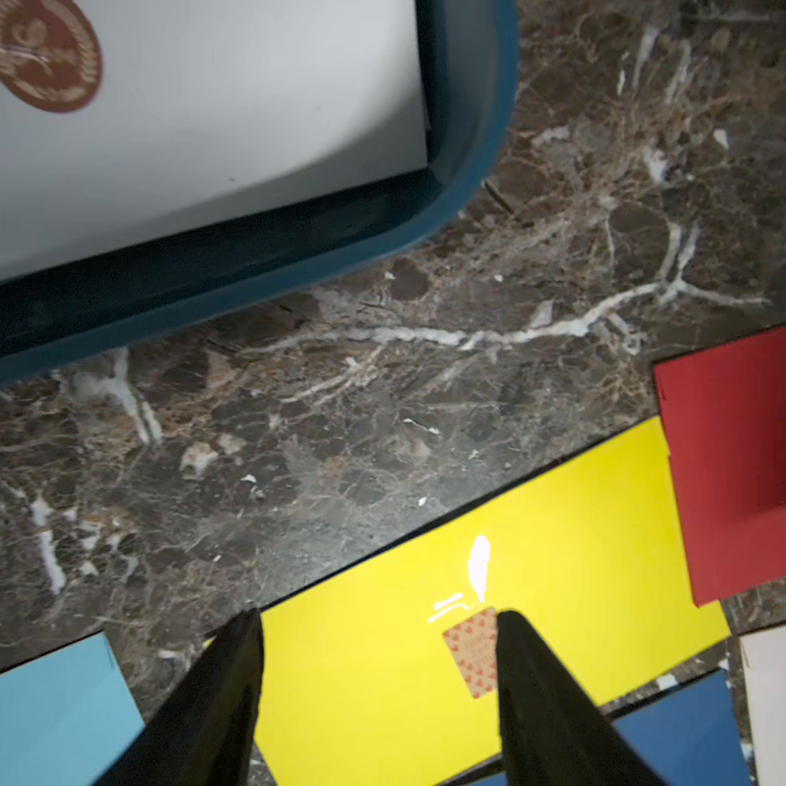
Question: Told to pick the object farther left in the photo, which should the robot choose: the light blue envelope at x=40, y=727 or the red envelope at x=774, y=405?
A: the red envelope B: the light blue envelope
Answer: B: the light blue envelope

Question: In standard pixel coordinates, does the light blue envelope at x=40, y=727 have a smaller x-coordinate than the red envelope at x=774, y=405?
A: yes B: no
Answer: A: yes

